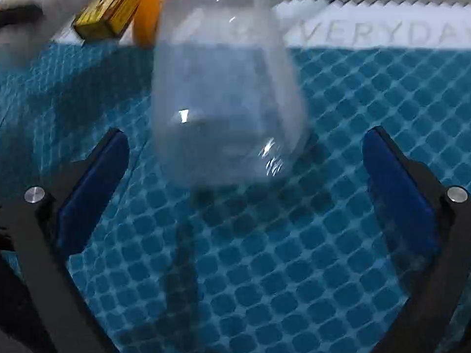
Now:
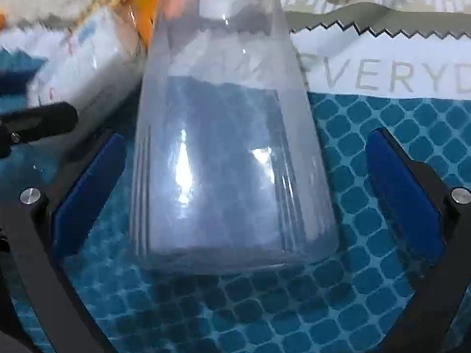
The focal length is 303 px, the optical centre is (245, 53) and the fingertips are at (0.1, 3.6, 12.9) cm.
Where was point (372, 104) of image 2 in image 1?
[339, 53]
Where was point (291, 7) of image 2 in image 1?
out of view
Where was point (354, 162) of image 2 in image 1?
[326, 93]
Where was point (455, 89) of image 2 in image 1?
[407, 41]
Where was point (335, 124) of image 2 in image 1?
[309, 68]
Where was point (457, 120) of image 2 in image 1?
[410, 62]
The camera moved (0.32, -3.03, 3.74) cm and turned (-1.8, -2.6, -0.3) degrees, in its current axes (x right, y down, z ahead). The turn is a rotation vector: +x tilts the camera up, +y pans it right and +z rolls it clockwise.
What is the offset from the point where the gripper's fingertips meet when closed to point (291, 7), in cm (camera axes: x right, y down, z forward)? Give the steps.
In image 1: out of view, so can't triangulate
Estimated depth: about 20.0 cm
Right of the camera = (x - centre x) * depth / focal length = (291 - 245) * 20.0 / 303 = 3.0 cm
Down from the camera = (y - centre y) * depth / focal length = (7 - 53) * 20.0 / 303 = -3.0 cm
From the fingertips = (right, down, depth) - fingertips = (3.0, -3.0, 20.0) - (0.1, 3.6, 12.9) = (2.9, -6.6, 7.1) cm
Between the fingers? no
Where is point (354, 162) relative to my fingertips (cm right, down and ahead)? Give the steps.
In image 1: (326, 93)
Lens distortion: too large to triangulate
Estimated depth: about 12.0 cm
Right of the camera: about 4.8 cm
Down from the camera: about 4.8 cm
From the fingertips = (right, down, depth) - fingertips = (4.8, 4.8, 12.0) - (0.1, 3.6, 12.9) = (4.7, 1.2, -0.9) cm
Between the fingers? maybe
